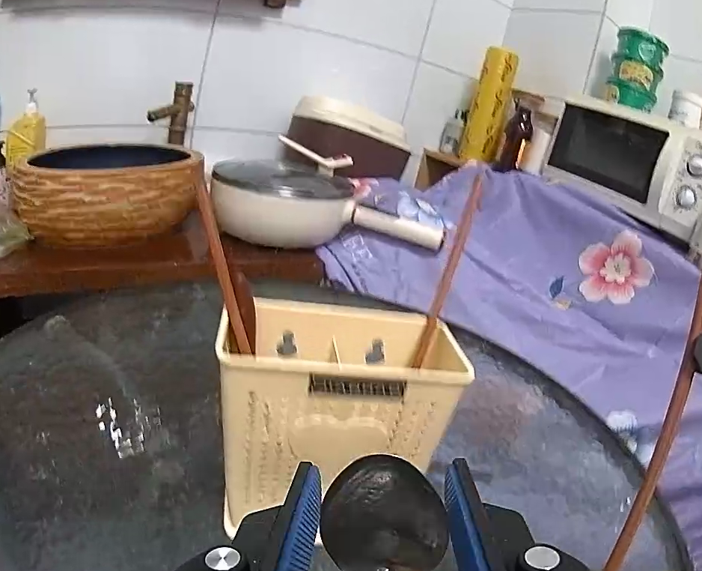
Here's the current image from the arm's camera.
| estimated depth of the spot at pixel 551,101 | 113.7cm |
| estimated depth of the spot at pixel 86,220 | 65.6cm |
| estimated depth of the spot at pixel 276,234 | 82.0cm |
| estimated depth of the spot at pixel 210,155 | 111.8cm |
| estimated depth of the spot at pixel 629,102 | 93.5cm |
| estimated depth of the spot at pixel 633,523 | 14.2cm |
